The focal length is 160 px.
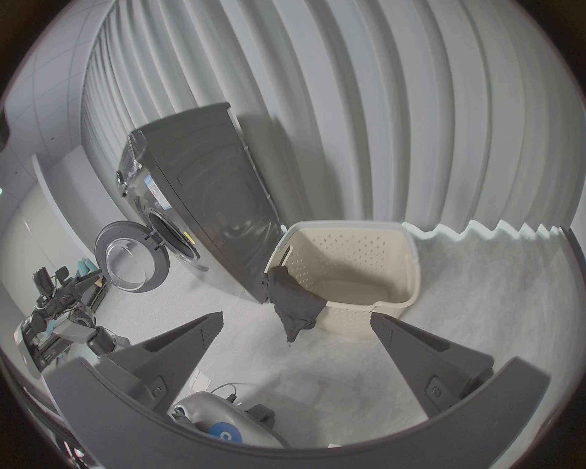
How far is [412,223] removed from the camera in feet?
2.42

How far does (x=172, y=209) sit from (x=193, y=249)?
0.23m

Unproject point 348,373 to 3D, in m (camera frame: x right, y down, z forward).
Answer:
(0.191, 0.487, 0.424)

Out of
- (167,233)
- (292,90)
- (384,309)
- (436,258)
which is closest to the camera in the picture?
(384,309)

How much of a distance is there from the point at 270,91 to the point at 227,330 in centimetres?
114.1

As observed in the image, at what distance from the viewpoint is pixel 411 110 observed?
0.43 meters

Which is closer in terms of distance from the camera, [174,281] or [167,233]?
[167,233]

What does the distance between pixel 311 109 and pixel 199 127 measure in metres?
0.48

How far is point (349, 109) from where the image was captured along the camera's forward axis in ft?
1.63

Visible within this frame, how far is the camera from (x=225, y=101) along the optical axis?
0.63 m

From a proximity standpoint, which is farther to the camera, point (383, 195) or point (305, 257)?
point (383, 195)

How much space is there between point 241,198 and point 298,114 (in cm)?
44.3

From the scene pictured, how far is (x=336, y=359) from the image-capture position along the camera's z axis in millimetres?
475

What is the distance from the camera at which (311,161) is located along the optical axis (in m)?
0.73

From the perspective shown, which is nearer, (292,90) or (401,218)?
(292,90)

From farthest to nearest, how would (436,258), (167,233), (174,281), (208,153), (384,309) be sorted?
(174,281), (167,233), (436,258), (208,153), (384,309)

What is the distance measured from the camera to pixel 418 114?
16.51 inches

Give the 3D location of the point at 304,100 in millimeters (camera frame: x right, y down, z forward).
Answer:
(44, -581, 565)

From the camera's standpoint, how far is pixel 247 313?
74.5 centimetres

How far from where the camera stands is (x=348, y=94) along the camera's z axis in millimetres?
462

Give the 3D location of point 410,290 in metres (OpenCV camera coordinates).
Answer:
(0.248, 0.121, 0.278)

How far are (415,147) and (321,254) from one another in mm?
611

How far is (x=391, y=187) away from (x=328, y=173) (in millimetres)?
321
